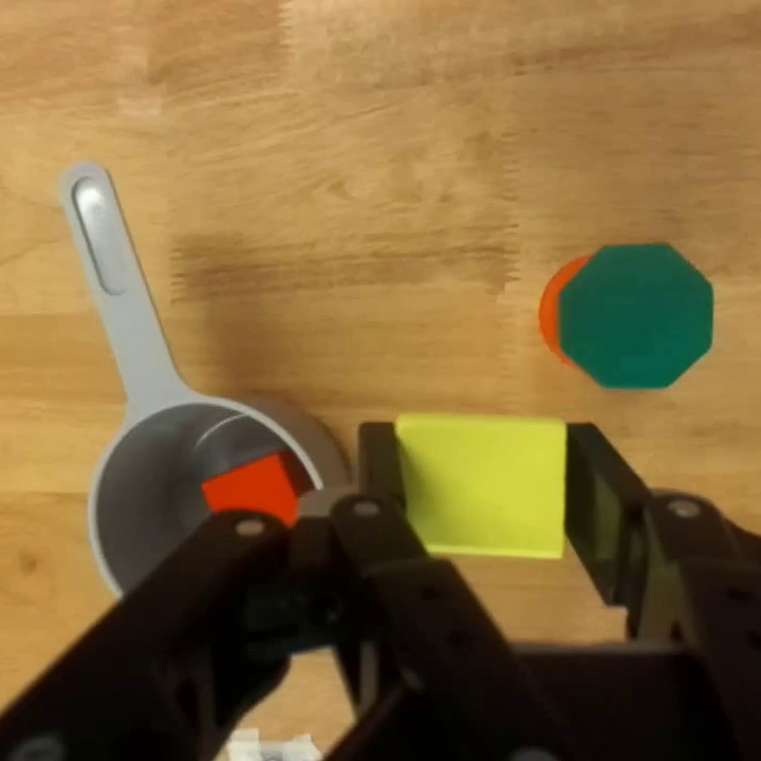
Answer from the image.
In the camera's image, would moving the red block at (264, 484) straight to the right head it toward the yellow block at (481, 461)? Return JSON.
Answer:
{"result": "yes"}
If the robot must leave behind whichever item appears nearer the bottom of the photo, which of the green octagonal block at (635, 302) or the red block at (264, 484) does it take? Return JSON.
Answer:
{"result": "the green octagonal block"}
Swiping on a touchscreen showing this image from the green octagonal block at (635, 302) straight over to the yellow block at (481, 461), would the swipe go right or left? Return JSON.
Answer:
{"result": "left"}
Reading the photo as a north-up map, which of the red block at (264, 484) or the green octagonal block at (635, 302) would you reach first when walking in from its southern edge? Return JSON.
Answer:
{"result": "the red block"}
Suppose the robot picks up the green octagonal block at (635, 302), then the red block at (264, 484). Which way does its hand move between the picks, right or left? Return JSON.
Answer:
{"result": "left"}
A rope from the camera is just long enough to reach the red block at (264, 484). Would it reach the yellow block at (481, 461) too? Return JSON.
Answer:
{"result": "yes"}
